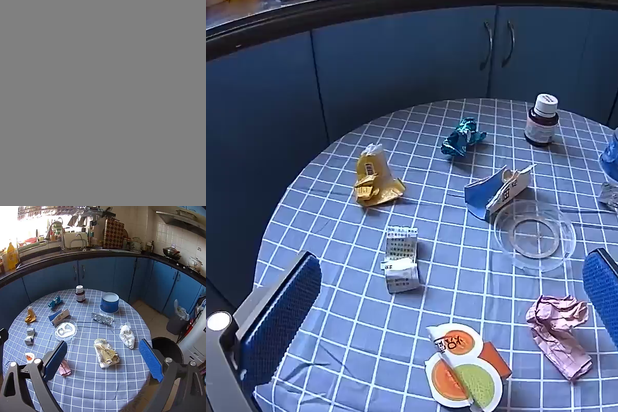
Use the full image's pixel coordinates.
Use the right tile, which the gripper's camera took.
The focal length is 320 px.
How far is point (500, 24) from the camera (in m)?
0.624
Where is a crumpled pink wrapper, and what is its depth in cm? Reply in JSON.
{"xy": [559, 332], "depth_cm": 23.9}
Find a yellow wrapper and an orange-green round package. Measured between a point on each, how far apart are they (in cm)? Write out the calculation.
Yellow wrapper: pixel (375, 177), depth: about 36.0 cm
Orange-green round package: pixel (465, 368), depth: about 19.1 cm
Offset in the image plane: about 16.2 cm
Depth offset = 36.0 - 19.1 = 16.9 cm
Total distance = sqrt(offset in the image plane^2 + depth offset^2) = sqrt(16.2^2 + 16.9^2) = 23.4 cm
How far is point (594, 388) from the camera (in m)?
0.202
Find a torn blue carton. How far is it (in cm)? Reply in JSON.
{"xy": [499, 190], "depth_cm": 35.6}
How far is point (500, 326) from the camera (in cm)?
25.1
